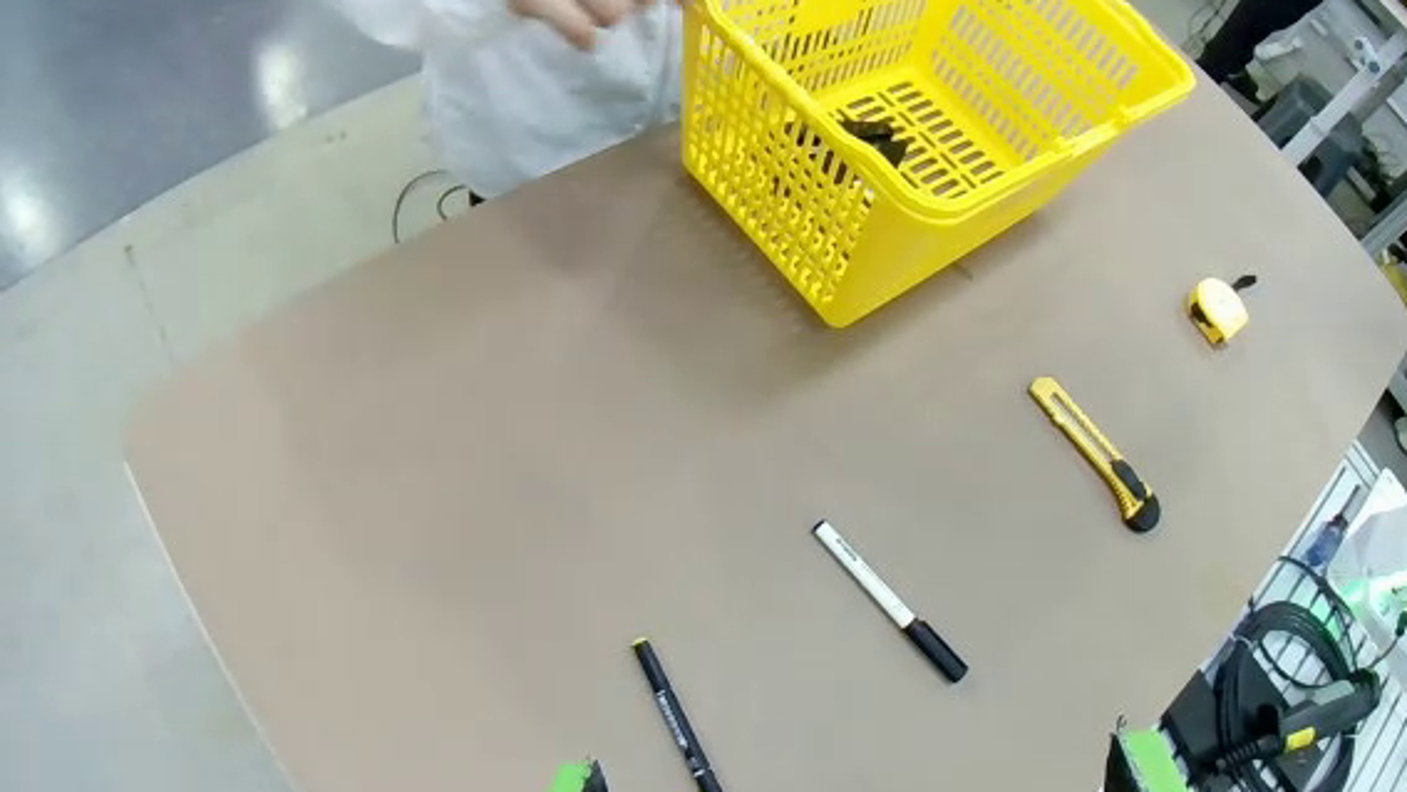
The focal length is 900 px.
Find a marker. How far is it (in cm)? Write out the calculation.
Position in the image: (919, 629)
Edges: (818, 523), (962, 678)
Size in the image = √((962 − 818)² + (678 − 523)²) = 212 px
Actual size ≈ 13.7 cm
Distance = focal length × actual size / size in the image = 900 × 13.7 / 212 = 58.2 cm
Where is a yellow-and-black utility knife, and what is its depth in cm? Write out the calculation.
Position in the image: (1137, 505)
Edges: (1044, 377), (1152, 525)
Size in the image = √((1152 − 1044)² + (525 − 377)²) = 183 px
Actual size ≈ 14.2 cm
Distance = focal length × actual size / size in the image = 900 × 14.2 / 183 = 69.8 cm
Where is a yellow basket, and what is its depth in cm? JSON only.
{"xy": [924, 16], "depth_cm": 72.2}
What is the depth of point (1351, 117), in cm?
201.6
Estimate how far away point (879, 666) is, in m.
0.561
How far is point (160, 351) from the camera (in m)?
1.339
